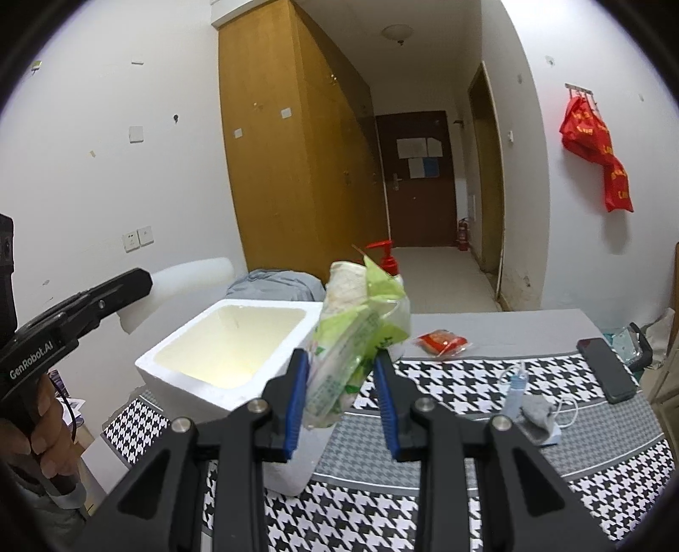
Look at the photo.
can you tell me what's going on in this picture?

a gripper is holding a green and white plastic package over a table with a black and white patterned cover, next to an open white foam box.

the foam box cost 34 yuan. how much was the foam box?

it cost 34 yuan.

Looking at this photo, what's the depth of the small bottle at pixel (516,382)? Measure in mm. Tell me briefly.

The small bottle at pixel (516,382) has a depth from the camera of 224 mm.

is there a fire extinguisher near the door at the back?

yes, a red one

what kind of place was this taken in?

a room in a home, looking toward a hallway

